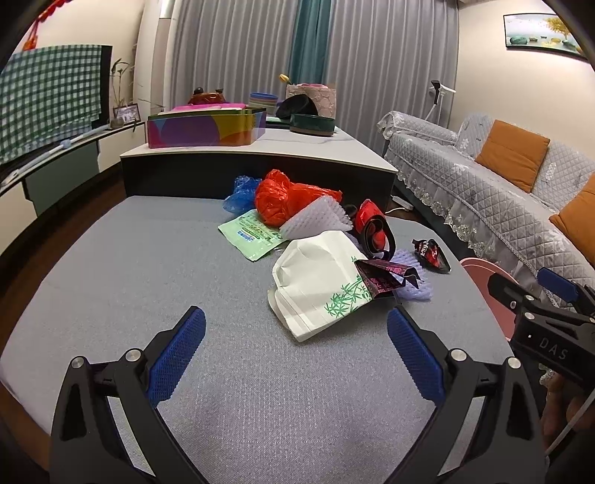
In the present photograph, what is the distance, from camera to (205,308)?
0.224 m

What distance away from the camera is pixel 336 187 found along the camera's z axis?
421 millimetres

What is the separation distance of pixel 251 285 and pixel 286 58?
2219 millimetres

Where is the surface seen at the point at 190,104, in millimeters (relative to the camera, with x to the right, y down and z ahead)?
(-290, -372, 483)

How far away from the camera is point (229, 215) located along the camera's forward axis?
384 mm

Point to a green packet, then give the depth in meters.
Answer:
(253,232), 0.338 meters

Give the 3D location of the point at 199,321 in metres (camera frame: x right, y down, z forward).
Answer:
(-0.046, 0.036, 0.095)

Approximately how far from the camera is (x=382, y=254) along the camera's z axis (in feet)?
0.987

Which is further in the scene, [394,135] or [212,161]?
[394,135]

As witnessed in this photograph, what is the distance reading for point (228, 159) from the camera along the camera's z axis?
39.1 centimetres

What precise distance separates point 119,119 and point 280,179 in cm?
170.7

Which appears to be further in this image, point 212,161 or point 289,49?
point 289,49

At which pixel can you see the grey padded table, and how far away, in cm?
(149, 260), 26.9 cm

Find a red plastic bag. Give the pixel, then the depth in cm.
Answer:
[286,197], 32.7 cm

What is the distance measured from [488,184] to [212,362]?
38.61 inches

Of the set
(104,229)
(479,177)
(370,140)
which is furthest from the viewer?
(370,140)

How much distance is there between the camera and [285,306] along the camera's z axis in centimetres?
21.4

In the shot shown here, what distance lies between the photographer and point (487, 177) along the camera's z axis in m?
0.701

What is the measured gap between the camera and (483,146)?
3.592ft

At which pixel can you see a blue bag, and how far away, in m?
(240,193), 0.361 m

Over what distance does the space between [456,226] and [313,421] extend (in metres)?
0.965
